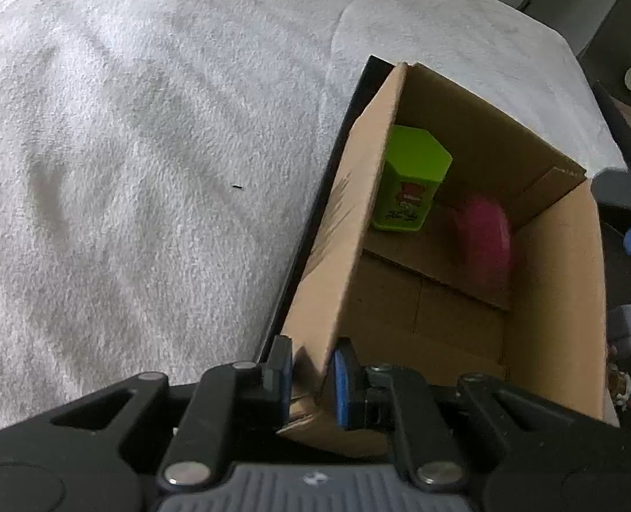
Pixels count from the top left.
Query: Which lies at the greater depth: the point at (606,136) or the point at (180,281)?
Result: the point at (606,136)
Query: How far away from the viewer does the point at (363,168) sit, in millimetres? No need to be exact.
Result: 198 millimeters
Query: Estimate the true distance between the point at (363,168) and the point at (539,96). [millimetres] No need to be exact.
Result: 406 millimeters
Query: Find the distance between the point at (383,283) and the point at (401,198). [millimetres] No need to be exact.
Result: 51 millimeters
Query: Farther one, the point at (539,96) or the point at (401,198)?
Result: the point at (539,96)
